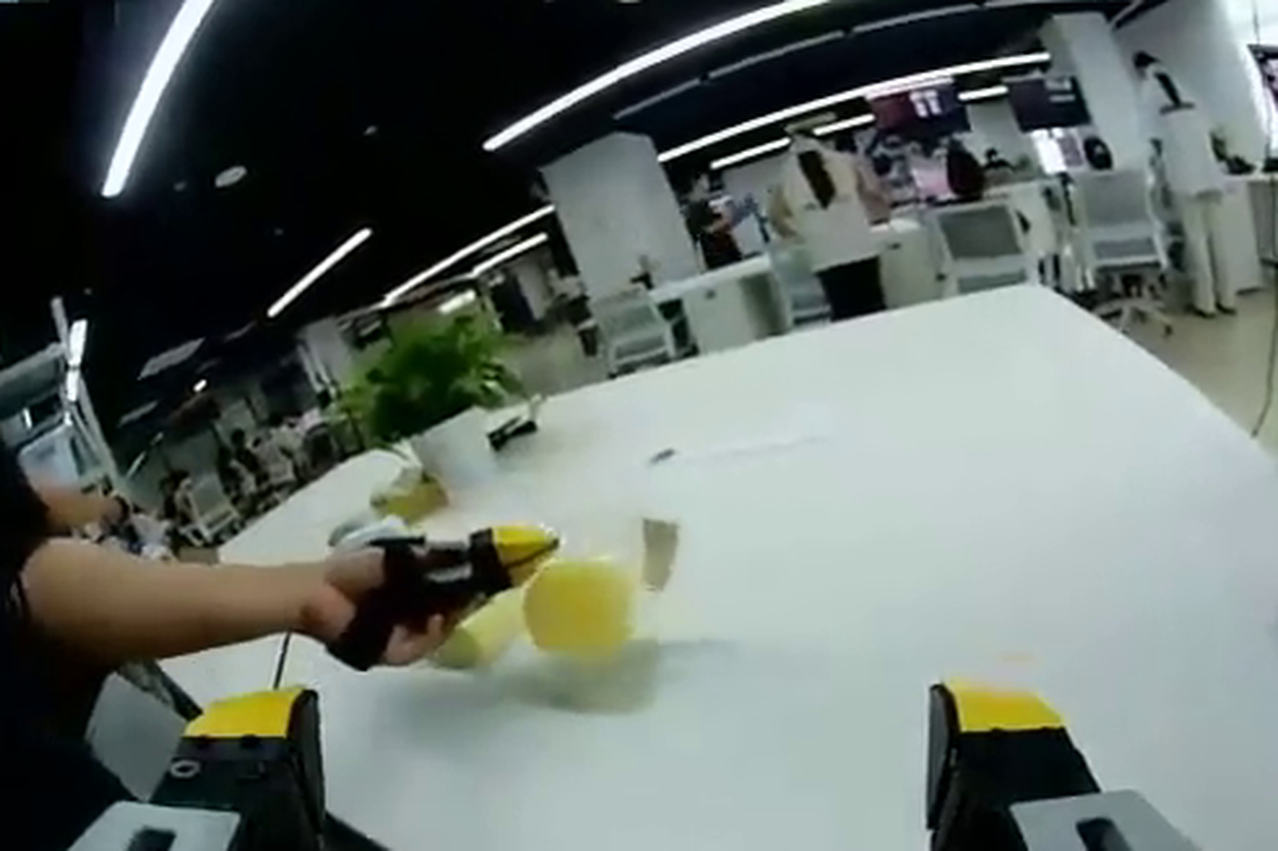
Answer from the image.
<question>Is the round yellow block at [579, 599] too wide for the robot's fingers, which open to 10 cm? Reply YES or NO.</question>
<answer>NO</answer>
<question>In this wrist-camera image, is the round yellow block at [579, 599] farther from the camera than the plant pot at [456, 456] or closer to it?</question>
<answer>closer</answer>
<question>hey, quick one: which side does the potted plant need to scoot toward to be centred horizontally in the picture?</question>
<answer>right</answer>
<question>which direction in depth does the yellow silicone block at [480, 638] travel to get to the plant pot at [456, 456]: farther from the camera or closer to it?</question>
<answer>farther</answer>
<question>Which way, up or down in the image, would the yellow silicone block at [480, 638] have to slide to end up at the potted plant?</question>
<answer>up</answer>
